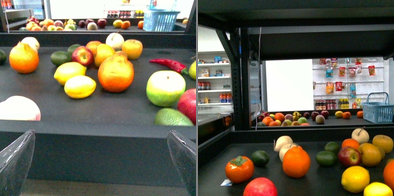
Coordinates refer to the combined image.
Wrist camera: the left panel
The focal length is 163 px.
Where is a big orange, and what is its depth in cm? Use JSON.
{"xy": [115, 73], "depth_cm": 39.8}
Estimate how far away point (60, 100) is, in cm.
40.7
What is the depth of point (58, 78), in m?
0.457
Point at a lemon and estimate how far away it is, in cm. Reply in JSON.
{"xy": [80, 86], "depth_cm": 39.5}
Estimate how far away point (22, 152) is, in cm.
8.3
